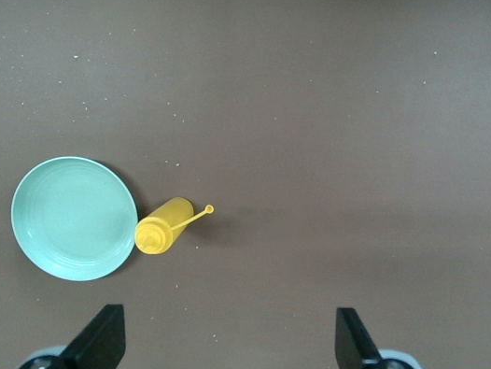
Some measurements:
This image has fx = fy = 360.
the plate depth from viewpoint ... 0.576 m
width across the plate ... 0.195 m
